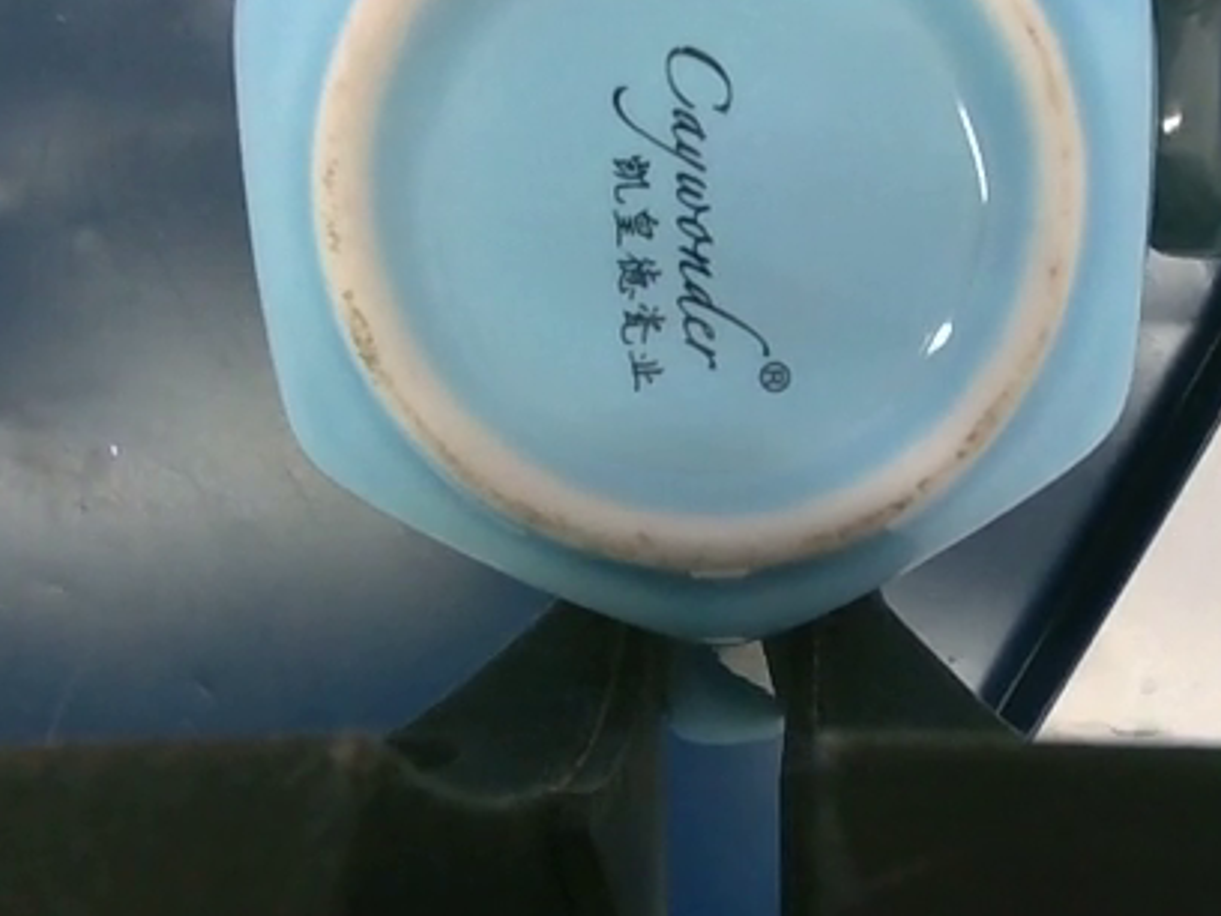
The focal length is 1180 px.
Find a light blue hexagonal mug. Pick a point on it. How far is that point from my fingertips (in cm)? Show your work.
Where the fingertips would meet: at (740, 530), depth ≈ 14.9 cm
Light blue hexagonal mug: at (698, 55), depth ≈ 6.9 cm
Forward = object depth − fingertip depth = 6.9 − 14.9 = -8.0 cm
Right of the fingertips ≈ 0.1 cm
Down from the fingertips ≈ -3.8 cm
Straight-line distance = √(forward² + right² + down²) = √((-8.0)² + 0.1² + (-3.8)²) = 8.9 cm
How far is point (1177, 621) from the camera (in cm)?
20.4
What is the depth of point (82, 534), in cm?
19.0
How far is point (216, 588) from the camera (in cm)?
19.3
